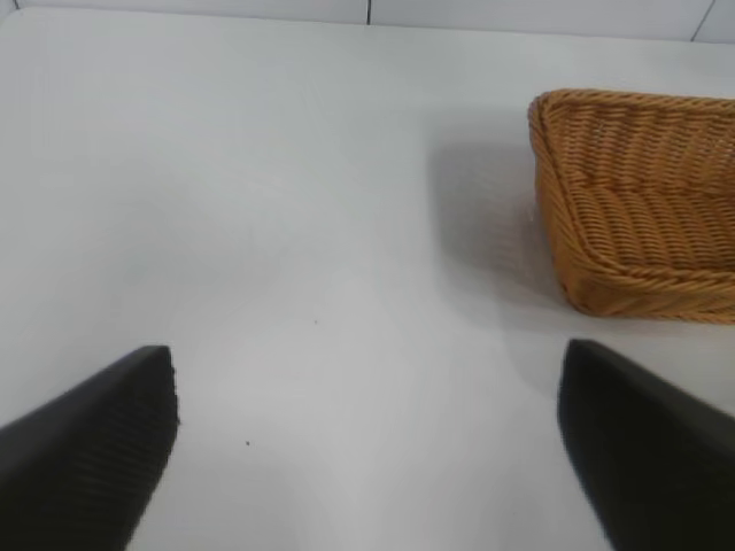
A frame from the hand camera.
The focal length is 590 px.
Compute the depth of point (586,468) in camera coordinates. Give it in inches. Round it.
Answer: 4 in
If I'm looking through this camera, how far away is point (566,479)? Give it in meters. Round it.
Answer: 0.37 m
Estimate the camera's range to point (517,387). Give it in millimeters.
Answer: 404 mm
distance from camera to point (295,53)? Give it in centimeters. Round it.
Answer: 62 cm
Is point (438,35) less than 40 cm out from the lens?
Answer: no
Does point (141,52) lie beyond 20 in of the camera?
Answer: yes
